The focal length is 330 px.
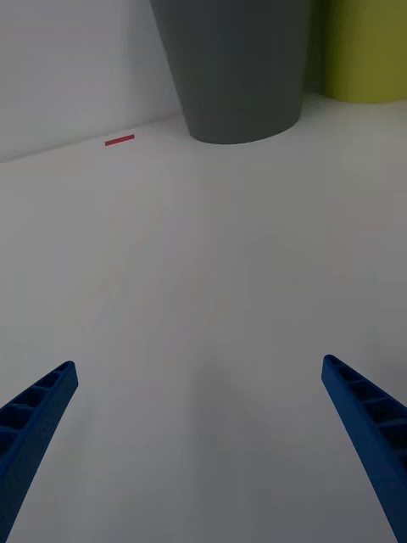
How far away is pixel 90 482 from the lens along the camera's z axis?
164 mm

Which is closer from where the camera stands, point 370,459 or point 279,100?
point 370,459

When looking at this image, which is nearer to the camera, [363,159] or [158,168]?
[363,159]

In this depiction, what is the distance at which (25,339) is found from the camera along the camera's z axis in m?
0.24

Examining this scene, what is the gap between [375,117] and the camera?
17.11 inches

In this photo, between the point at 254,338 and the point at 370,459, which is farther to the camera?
the point at 254,338

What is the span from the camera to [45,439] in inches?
4.16

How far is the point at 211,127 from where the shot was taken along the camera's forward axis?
43.9 centimetres

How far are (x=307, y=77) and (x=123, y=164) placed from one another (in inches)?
13.74

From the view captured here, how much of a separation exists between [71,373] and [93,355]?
0.09 meters

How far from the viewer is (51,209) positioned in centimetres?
39.1

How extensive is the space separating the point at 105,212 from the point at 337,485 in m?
0.32

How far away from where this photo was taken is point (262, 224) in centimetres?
29.8

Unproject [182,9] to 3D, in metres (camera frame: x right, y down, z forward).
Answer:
(-0.020, -0.274, 0.343)

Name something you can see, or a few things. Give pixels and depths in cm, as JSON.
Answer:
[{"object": "gray bin", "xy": [237, 68], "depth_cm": 37.1}, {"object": "light green bin", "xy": [370, 50], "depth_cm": 43.0}]

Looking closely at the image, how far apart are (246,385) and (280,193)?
0.21 metres

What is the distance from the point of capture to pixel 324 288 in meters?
0.23

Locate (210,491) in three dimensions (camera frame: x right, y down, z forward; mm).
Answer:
(4, 101, 152)
